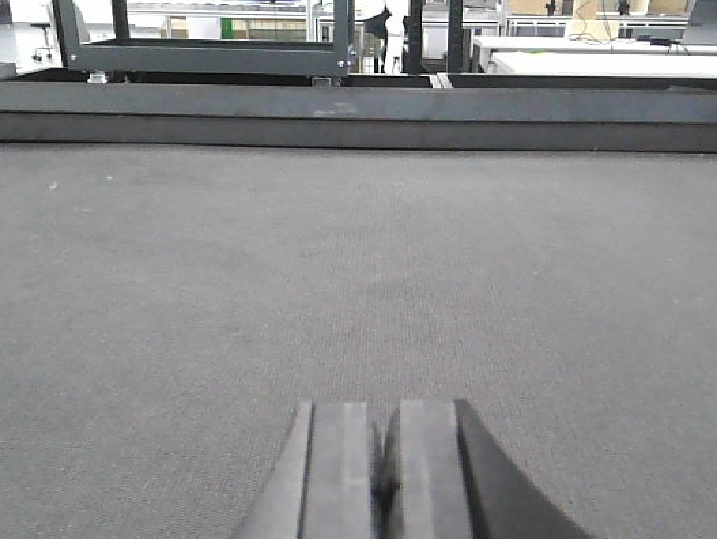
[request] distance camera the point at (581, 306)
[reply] 0.509 meters.
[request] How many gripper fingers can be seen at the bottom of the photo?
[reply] Two
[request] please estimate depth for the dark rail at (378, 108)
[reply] 0.921 meters.
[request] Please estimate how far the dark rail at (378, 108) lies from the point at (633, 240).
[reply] 0.416 meters.
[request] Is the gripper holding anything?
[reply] No, the gripper is empty.
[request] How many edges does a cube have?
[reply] A cube has twelve edges.
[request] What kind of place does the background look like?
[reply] A lab or workshop
